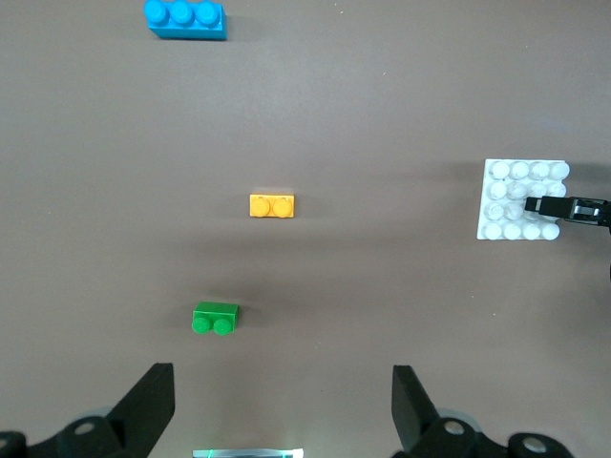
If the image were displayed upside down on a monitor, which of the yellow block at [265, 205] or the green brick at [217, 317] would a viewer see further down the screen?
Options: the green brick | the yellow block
the yellow block

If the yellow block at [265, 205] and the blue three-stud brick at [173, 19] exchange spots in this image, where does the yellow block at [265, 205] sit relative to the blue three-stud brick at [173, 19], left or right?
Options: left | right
left

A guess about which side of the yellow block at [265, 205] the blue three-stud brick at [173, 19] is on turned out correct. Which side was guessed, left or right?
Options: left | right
left

